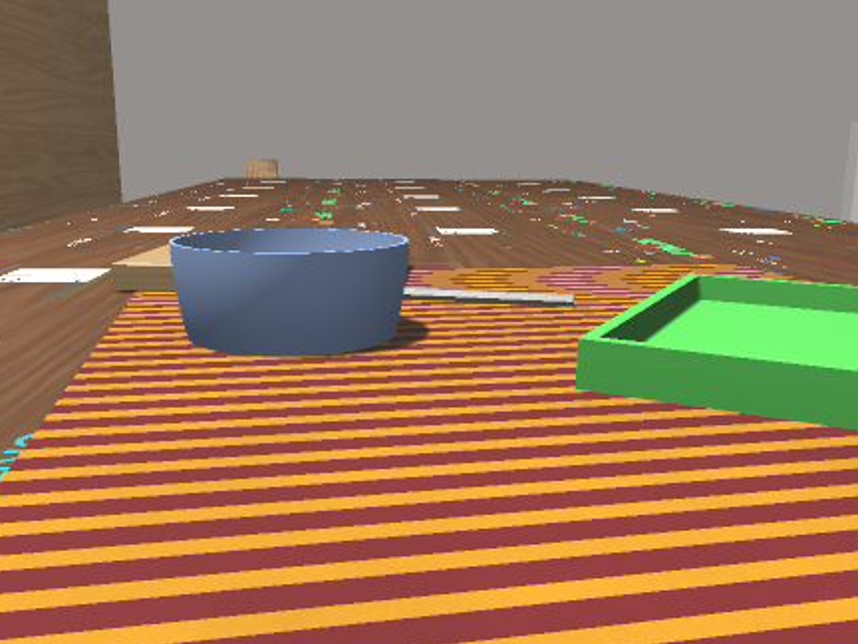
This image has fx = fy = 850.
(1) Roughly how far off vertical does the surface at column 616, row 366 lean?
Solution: about 0°
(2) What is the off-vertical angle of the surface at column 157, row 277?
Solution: about 0°
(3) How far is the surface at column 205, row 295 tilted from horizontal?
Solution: about 83°
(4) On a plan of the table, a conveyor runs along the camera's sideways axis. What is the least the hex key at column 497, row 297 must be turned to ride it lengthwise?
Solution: about 12°
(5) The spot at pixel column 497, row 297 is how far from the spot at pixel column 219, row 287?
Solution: about 13 centimeters
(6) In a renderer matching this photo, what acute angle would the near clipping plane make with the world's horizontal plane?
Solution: about 79°
